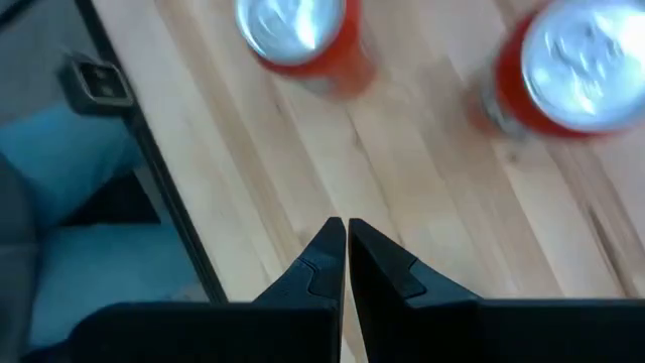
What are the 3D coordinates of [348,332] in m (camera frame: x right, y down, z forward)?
(0.026, 0.140, 0.297)

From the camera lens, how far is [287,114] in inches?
11.39

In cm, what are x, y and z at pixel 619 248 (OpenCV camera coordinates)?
(21.3, 5.0, 23.0)

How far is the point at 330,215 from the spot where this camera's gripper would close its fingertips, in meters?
0.18

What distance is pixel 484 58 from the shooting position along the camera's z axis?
0.24m

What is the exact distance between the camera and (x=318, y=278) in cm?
6.5

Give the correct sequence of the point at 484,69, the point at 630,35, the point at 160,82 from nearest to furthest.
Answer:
the point at 630,35
the point at 484,69
the point at 160,82

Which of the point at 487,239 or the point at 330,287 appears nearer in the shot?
the point at 330,287

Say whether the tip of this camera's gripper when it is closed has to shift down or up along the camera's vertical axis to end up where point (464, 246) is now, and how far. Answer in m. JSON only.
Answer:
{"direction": "down", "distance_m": 0.036}

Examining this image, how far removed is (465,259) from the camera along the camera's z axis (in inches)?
10.28

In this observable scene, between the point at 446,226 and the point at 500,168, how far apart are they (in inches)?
2.35

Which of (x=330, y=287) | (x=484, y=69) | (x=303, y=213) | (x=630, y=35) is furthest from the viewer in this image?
(x=303, y=213)

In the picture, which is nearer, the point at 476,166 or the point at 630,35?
the point at 630,35

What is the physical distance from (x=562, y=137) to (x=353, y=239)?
0.358ft

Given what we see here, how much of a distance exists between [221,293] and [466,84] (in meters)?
0.29

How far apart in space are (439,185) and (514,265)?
8.4 centimetres

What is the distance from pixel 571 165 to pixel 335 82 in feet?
0.60

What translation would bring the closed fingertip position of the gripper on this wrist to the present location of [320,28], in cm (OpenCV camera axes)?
(-1.0, -8.9, 4.3)

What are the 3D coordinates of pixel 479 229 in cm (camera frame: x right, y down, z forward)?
(12.5, 4.0, 25.6)

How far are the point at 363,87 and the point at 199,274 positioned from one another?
0.24 m

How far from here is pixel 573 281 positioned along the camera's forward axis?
24.1 cm

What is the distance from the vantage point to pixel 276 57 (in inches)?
6.30

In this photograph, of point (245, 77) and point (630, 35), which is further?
point (245, 77)

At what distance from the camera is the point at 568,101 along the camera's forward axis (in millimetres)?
126

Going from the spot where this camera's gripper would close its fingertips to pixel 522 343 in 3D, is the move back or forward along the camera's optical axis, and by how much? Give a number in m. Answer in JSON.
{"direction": "back", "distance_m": 0.074}

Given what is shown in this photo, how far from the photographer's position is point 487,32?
0.24 meters

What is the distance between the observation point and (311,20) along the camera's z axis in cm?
15.3
